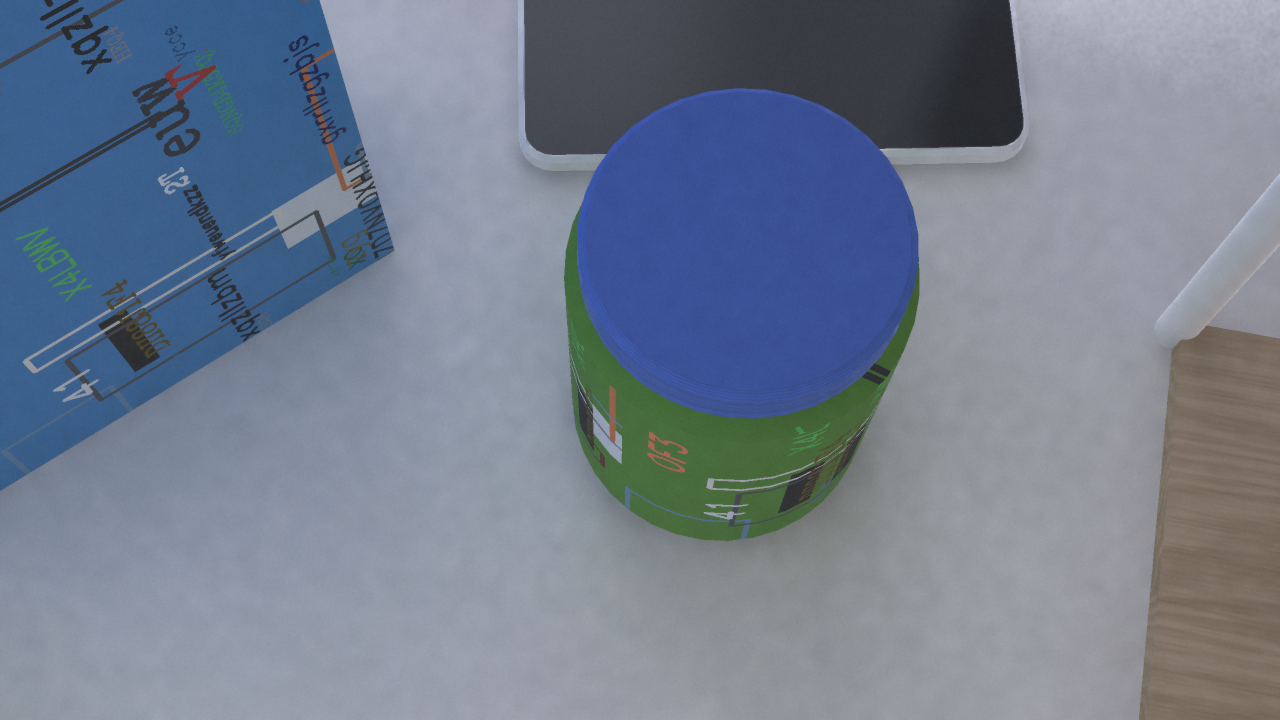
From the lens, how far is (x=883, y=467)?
0.475 metres

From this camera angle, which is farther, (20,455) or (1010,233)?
(1010,233)

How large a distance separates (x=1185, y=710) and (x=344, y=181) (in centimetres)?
25.8

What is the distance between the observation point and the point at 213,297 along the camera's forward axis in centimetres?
45.0

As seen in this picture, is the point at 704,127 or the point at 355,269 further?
the point at 355,269

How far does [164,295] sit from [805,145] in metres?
0.170

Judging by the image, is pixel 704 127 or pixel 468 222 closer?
pixel 704 127

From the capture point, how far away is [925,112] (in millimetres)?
503

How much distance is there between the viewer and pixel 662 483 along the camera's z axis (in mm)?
421

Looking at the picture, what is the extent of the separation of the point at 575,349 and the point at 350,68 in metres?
0.162

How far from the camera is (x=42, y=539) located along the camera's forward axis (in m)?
0.464

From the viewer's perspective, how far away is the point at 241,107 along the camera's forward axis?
1.256 ft

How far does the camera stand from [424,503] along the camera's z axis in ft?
1.539

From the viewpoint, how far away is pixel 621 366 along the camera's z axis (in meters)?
0.377

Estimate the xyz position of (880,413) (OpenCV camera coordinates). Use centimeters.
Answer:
(6.8, 1.5, 48.0)

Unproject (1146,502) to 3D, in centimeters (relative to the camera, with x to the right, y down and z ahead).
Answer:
(14.0, 4.0, 47.2)

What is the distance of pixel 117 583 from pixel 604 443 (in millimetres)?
142
